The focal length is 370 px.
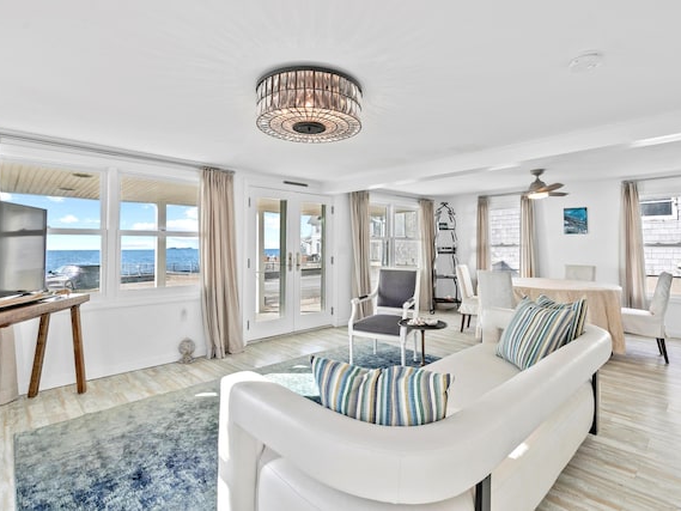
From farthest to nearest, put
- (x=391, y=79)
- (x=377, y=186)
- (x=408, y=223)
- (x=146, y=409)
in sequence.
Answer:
(x=408, y=223)
(x=377, y=186)
(x=146, y=409)
(x=391, y=79)

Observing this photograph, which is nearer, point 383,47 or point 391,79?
point 383,47

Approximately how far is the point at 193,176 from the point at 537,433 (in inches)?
159

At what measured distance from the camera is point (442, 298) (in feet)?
24.3

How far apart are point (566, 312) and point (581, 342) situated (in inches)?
11.4

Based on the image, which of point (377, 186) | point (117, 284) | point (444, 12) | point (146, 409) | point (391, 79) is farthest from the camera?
point (377, 186)

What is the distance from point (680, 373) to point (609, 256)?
2.53m

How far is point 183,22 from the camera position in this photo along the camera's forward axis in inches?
63.3

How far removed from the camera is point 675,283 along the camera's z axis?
212 inches

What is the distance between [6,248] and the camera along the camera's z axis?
104 inches

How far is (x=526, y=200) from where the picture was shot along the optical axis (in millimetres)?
6479

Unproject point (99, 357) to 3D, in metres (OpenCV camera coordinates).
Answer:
(-2.39, 1.01, 3.59)

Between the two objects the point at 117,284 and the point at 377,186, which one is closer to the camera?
the point at 117,284

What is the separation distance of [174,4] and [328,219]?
4.31 m

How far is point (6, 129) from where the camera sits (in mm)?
2938

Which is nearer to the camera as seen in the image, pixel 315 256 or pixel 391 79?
pixel 391 79

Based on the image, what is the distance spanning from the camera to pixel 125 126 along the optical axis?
2.91 metres

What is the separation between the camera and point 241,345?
4.48 m

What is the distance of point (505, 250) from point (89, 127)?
667 cm

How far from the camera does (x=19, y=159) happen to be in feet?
10.4

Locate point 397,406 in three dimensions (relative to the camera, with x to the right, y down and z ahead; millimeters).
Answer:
(171, 452, 1114)

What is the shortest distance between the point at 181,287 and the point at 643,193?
651cm

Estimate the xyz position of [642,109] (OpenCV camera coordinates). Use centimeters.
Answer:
(215, -104, 270)
